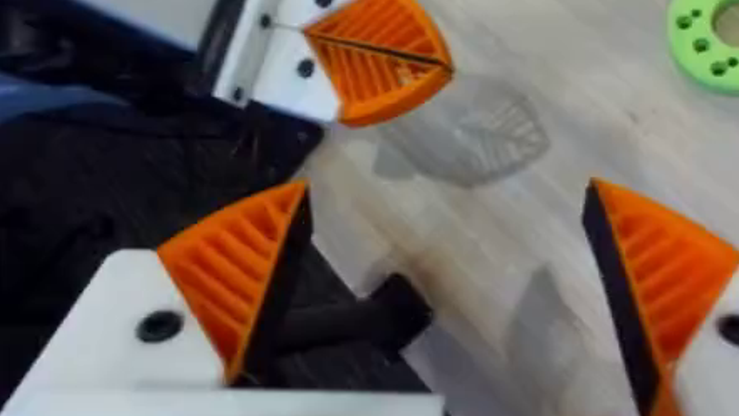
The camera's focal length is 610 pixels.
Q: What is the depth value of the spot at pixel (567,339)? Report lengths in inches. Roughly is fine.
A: The depth is 16 inches.
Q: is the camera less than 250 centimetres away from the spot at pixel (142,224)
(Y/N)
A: Y
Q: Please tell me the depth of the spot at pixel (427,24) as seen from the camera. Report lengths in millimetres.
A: The camera is 283 millimetres from the spot at pixel (427,24).
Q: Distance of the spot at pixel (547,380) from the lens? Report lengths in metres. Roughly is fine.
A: Roughly 0.41 metres.
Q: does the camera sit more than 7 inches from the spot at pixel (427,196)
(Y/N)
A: Y
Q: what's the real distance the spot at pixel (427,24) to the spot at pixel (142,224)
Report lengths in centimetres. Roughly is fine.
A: I'd say 155 centimetres.
